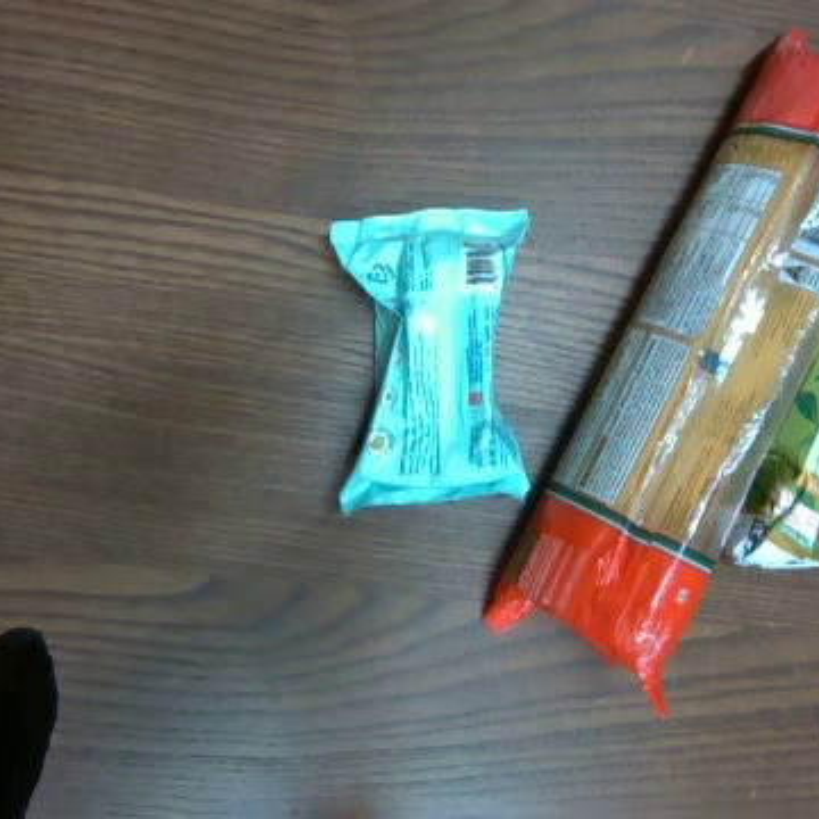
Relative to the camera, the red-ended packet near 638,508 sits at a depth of 299 mm.
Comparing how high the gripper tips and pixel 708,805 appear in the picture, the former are higher.
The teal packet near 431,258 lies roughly 228 mm from the fingertips.
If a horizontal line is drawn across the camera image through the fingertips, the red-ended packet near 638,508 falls above it.
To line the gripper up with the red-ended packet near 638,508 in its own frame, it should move 84 mm right and 95 mm down.
